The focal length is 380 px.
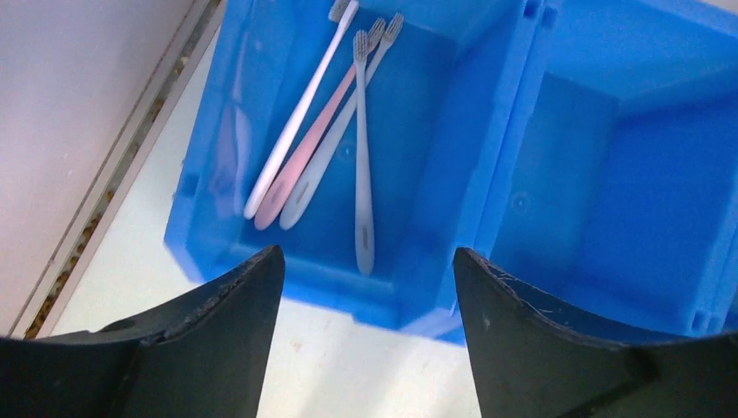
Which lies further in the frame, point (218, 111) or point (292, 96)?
point (292, 96)

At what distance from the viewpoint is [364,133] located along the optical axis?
29.1 cm

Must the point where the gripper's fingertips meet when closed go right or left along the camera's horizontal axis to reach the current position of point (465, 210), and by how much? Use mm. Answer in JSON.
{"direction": "right", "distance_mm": 51}

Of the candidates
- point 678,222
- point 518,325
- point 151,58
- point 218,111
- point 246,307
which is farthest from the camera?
point 151,58

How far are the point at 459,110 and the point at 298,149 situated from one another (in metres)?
0.122

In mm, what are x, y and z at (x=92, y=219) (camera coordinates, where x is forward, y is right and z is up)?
(307, -231, -8)

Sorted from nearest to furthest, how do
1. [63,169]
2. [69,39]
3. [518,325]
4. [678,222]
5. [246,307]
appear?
[518,325]
[246,307]
[69,39]
[678,222]
[63,169]

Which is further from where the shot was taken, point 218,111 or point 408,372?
point 408,372

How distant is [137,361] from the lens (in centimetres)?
5.6

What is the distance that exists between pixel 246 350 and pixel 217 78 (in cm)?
13.4

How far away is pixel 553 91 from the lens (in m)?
0.313

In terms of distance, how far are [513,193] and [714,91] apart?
143 mm

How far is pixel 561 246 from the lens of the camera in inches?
12.72

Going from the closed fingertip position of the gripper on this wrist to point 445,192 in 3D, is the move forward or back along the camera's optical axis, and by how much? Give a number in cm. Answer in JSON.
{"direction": "forward", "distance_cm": 8.8}

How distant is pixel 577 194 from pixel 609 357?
30.9 centimetres

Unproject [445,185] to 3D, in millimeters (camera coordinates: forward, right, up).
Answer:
(242, 47, 16)

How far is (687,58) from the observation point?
24.3cm

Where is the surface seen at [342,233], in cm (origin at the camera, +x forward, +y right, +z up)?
(29.9, -2.3, -1.9)

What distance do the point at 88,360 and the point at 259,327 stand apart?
70 millimetres

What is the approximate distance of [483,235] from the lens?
200 millimetres

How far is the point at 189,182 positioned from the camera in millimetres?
183

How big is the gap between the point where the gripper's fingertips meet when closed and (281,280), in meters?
0.034

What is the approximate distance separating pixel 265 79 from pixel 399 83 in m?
0.105

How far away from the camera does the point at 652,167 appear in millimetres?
274

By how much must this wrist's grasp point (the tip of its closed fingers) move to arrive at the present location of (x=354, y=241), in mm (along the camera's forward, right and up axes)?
(151, -12, -7)

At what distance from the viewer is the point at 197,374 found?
7.5 cm

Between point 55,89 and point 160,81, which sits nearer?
point 55,89
